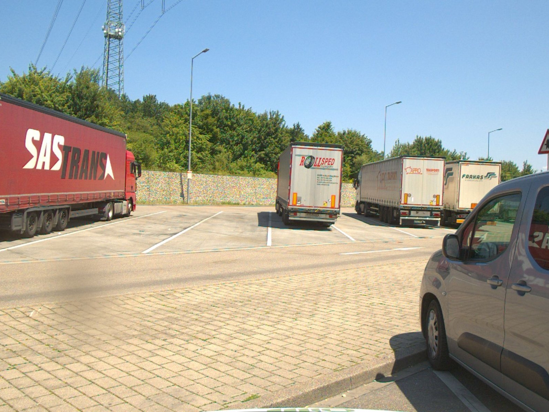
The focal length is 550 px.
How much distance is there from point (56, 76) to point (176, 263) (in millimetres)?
36754

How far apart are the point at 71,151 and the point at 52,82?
2761cm

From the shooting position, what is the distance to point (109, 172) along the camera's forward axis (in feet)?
83.2

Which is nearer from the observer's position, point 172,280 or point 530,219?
point 530,219

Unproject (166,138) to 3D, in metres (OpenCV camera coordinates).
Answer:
(-10.04, -6.01, 51.51)

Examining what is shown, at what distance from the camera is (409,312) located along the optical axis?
7.30 meters

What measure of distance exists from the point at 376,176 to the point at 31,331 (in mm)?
35051

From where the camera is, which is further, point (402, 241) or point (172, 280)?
point (402, 241)

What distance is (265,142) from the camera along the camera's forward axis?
196 feet

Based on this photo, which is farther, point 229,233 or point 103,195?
point 103,195

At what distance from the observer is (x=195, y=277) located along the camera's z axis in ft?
34.5

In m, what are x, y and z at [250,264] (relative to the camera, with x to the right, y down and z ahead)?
(-0.55, 1.30, 13.01)

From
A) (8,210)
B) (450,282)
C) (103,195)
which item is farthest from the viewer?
(103,195)

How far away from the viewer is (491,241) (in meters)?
4.54

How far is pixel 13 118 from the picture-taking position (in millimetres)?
15925

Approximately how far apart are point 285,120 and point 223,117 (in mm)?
8322

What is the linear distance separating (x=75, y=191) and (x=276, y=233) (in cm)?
814

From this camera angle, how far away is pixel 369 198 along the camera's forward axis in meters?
41.5

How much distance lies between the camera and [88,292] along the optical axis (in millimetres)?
8808

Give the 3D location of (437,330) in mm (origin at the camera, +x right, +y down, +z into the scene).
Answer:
(1558, 1132, 5277)

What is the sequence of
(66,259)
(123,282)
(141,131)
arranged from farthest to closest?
(141,131) → (66,259) → (123,282)

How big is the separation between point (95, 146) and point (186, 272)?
13.8 metres

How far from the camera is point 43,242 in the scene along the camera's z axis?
1673cm
